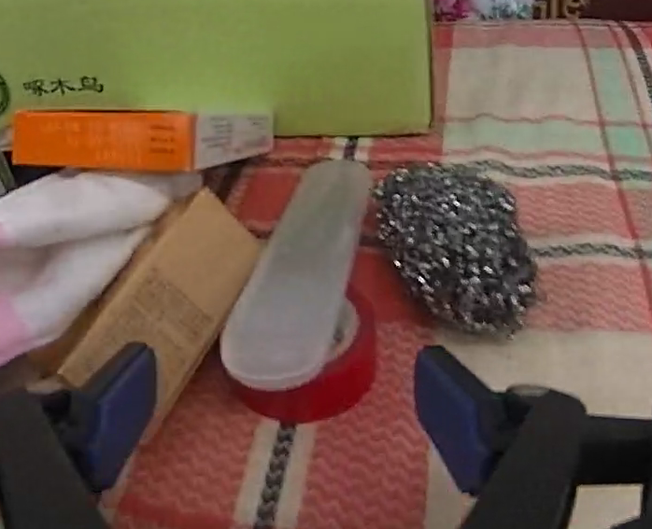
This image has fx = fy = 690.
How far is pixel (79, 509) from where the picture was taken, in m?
About 0.067 metres.
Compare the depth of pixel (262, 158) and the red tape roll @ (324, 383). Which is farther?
Pixel (262, 158).
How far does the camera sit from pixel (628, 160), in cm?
About 28.9 centimetres.
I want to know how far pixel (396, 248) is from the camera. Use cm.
About 22.9 centimetres.
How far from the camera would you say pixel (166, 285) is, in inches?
About 8.1 inches.
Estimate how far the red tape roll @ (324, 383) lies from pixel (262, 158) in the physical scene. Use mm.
About 145 millimetres.
